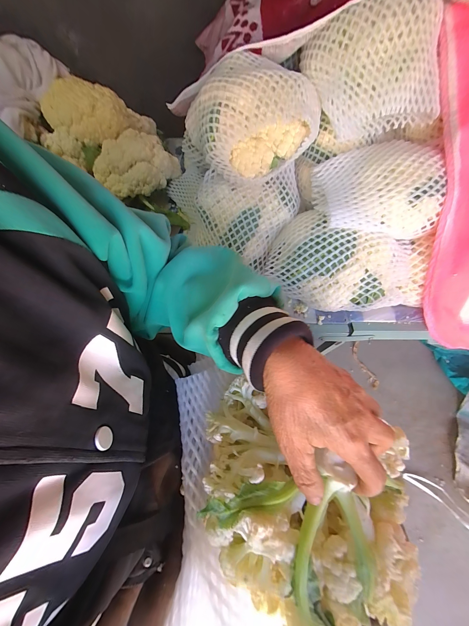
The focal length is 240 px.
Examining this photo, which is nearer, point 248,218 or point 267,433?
point 267,433

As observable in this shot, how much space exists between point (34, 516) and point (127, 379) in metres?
0.104

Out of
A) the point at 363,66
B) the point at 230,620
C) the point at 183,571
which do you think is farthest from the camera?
the point at 363,66

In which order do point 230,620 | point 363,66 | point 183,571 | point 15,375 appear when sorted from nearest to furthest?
point 15,375, point 230,620, point 183,571, point 363,66

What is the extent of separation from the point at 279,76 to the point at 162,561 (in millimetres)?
643

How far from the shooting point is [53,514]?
0.490 feet

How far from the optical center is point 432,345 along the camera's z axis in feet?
2.715

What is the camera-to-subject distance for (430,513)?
626 millimetres

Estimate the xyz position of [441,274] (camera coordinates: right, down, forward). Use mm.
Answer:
(337, -63, 394)

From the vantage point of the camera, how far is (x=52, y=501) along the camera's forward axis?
15.1 centimetres

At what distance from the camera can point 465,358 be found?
79.3 cm

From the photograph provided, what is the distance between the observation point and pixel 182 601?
226mm

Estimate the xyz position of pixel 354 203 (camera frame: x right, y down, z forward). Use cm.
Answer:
(18.8, -17.2, 38.0)

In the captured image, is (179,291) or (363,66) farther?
(363,66)

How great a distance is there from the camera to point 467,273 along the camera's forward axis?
39.2 centimetres

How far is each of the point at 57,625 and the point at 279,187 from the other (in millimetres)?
601

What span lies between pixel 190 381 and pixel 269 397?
0.473 ft

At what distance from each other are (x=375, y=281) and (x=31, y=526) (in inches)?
18.45

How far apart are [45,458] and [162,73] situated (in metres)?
1.034

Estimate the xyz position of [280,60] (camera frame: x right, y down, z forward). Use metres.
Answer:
(0.077, -0.420, 0.403)

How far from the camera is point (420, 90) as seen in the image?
349mm

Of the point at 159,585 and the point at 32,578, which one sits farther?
the point at 159,585

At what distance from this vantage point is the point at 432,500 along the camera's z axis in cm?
64.0
